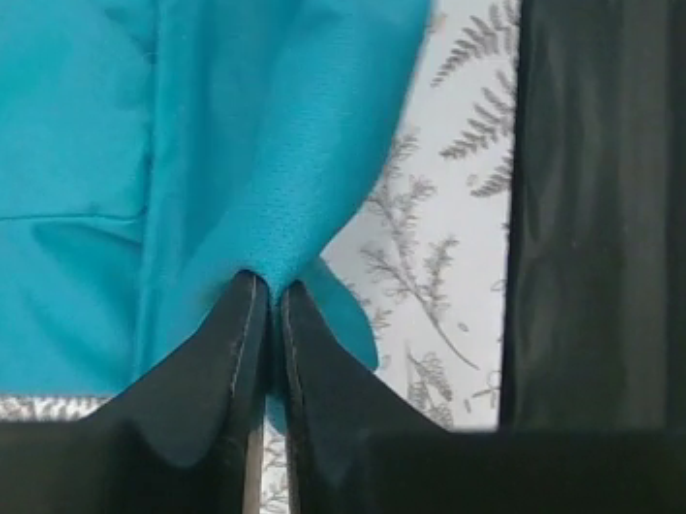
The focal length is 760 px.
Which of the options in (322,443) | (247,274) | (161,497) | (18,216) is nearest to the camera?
(161,497)

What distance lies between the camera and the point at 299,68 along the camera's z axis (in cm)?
15.0

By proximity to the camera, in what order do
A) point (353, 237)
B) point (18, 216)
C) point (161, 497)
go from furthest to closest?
point (353, 237)
point (18, 216)
point (161, 497)

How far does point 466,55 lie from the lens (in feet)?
1.012

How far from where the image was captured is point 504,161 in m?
0.309

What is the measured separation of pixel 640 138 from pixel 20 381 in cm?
26.0

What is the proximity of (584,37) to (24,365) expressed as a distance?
0.255 metres

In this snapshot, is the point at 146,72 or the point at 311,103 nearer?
the point at 311,103

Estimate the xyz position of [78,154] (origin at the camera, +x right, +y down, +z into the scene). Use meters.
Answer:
(-0.096, -0.037, 0.267)

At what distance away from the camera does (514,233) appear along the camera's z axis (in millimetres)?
309

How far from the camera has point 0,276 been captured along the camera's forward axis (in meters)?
0.263

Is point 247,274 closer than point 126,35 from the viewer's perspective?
Yes

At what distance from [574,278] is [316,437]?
0.255 metres

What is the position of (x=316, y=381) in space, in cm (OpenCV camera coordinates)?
(-0.3, 1.5, 9.4)

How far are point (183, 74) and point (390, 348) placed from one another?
0.424 ft

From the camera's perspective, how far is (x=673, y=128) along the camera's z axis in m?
0.324

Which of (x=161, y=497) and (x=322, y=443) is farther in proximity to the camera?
(x=322, y=443)

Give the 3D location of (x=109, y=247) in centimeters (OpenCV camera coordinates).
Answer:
(-8.5, -0.3, 27.0)

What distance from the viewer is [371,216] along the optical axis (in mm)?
298

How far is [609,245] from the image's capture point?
1.037 feet

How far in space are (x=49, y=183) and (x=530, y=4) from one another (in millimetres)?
205

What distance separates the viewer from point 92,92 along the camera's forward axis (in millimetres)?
270

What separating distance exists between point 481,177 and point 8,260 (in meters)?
0.183
